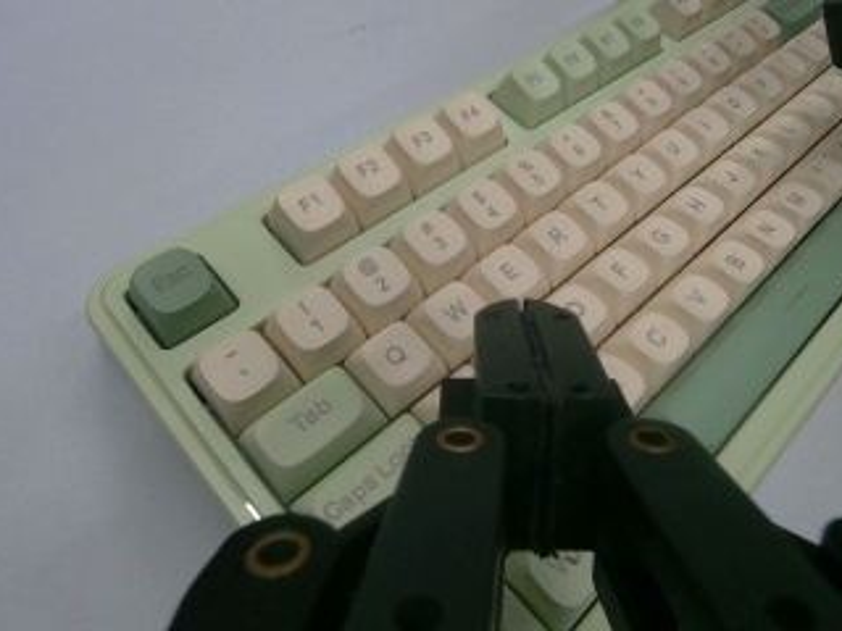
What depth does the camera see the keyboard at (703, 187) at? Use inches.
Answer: About 6.9 inches from the camera.
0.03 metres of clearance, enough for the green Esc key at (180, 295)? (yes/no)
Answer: yes
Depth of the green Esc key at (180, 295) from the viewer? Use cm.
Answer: The green Esc key at (180, 295) sits about 12.6 centimetres away.
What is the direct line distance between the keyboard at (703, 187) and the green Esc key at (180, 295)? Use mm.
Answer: About 149 millimetres, straight-line.
